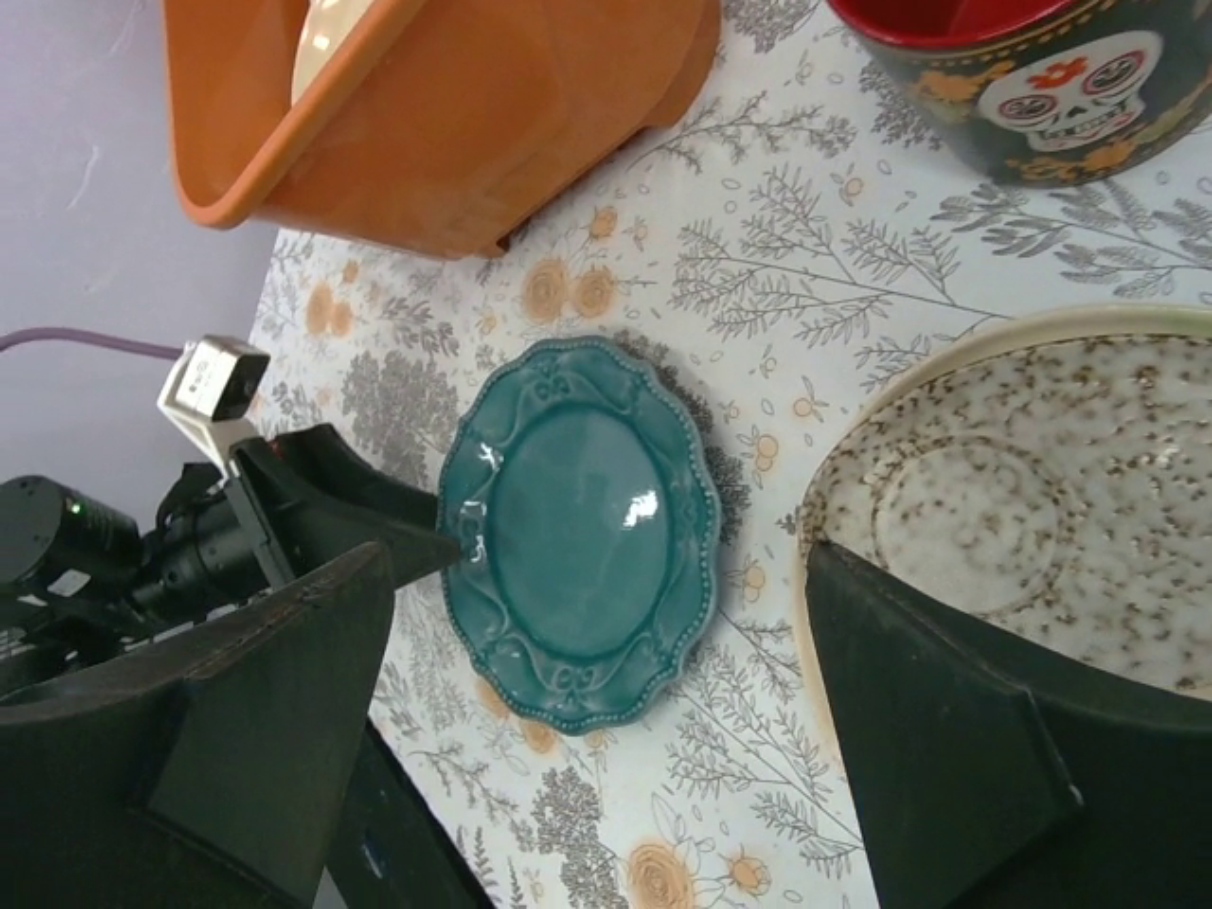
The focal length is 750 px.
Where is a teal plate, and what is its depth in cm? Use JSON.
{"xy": [578, 502], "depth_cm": 40.4}
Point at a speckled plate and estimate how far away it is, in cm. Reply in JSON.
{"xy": [1029, 481], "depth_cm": 25.4}
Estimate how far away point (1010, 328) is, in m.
0.260
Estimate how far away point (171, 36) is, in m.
0.418
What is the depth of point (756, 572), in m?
0.339
